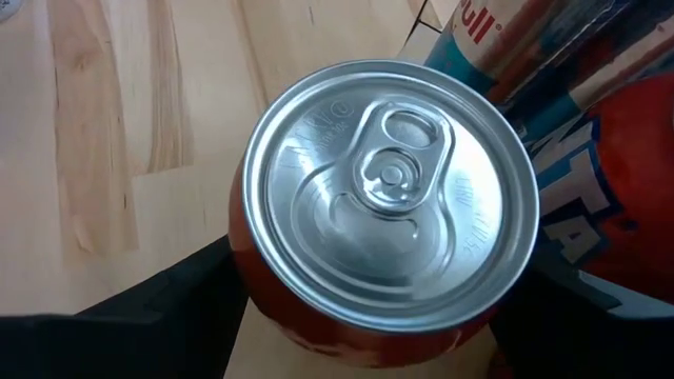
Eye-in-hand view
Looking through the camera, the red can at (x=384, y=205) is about 7cm away.
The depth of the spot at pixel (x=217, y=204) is 23cm.
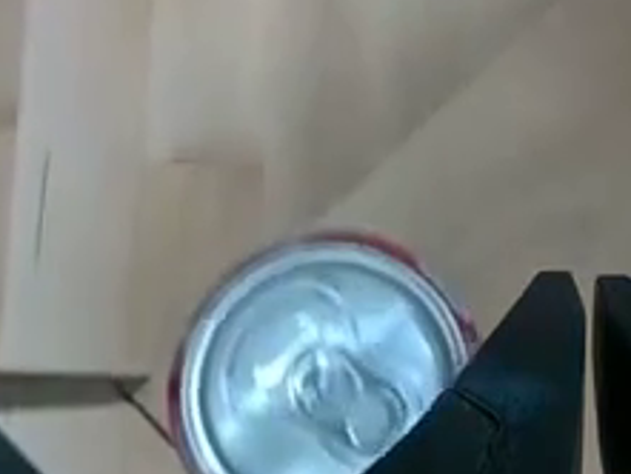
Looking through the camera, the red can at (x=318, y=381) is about 19cm away.
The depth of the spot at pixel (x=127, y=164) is 37cm.
